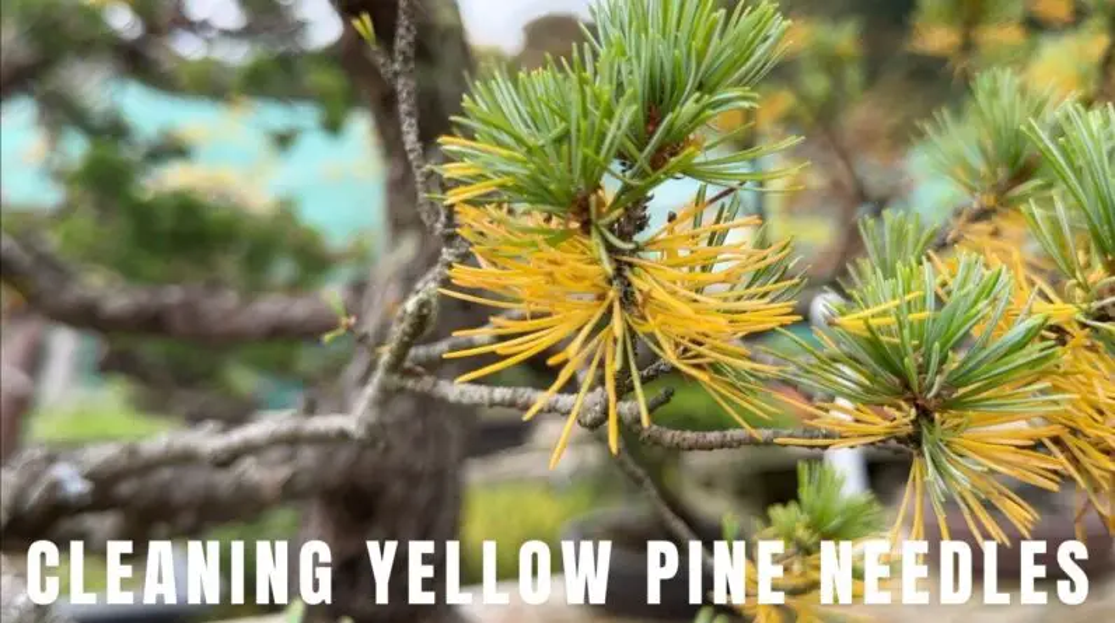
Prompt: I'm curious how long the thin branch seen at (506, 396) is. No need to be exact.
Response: That's around 8 centimetres.

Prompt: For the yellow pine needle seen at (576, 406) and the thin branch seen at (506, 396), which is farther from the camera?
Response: Looks like the thin branch.

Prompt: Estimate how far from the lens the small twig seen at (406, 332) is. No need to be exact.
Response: I'd estimate 36 centimetres.

